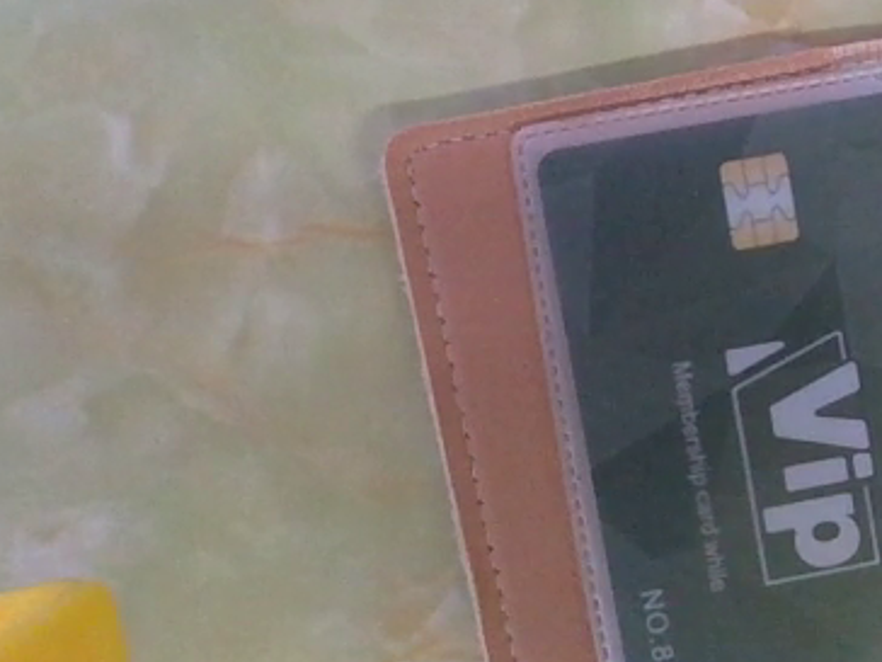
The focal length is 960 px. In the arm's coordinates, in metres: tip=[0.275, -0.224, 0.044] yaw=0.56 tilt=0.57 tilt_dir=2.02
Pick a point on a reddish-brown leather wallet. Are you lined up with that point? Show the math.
Reddish-brown leather wallet: at (456, 495)
Spot straight below the gripper: (578, 519)
Error right in the image ~ -0.016 m
Error up in the image ~ 0.003 m
Image right, in the arm's axes = (cos(yaw), sin(yaw)) = (cos(0.56), sin(0.56)) = (0.847, 0.531)
Image up, in the arm's axes = (-sin(yaw), cos(yaw)) = (-0.531, 0.847)
Move = error right * image right + error up * image up = -0.016 * (0.847, 0.531) + 0.003 * (-0.531, 0.847) = (-0.015, -0.006) m
New position = tip + move = (0.275, -0.224) + (-0.015, -0.006) = (0.260, -0.230) m
Distance to move = sqrt((-0.015)**2 + (-0.006)**2) = 0.016 m
Lined up (within 0.02 m)? 0.016 < 0.02, so yes
